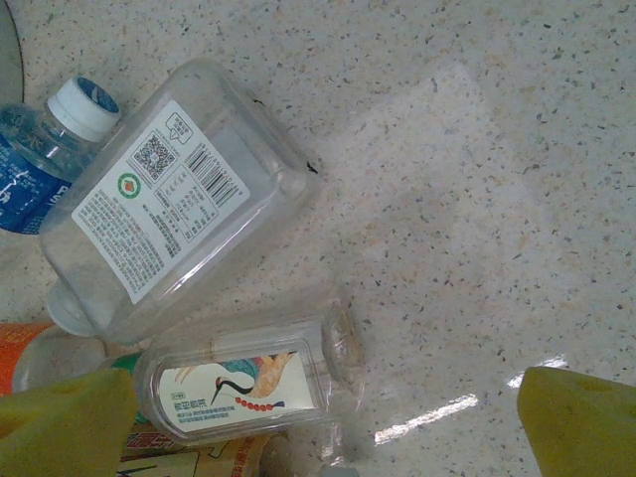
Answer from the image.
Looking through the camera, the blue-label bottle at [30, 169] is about 200 mm away.
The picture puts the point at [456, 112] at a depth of 201 mm.
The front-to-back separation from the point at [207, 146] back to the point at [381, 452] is 44 mm.
